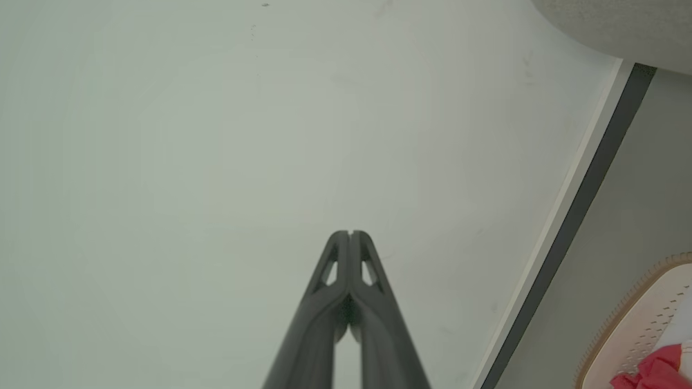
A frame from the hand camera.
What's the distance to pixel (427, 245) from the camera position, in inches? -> 25.6
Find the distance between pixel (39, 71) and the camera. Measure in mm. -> 488
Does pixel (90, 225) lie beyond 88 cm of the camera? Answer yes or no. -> No.
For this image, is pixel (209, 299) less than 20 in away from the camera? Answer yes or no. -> No.
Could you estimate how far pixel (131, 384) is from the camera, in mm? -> 811
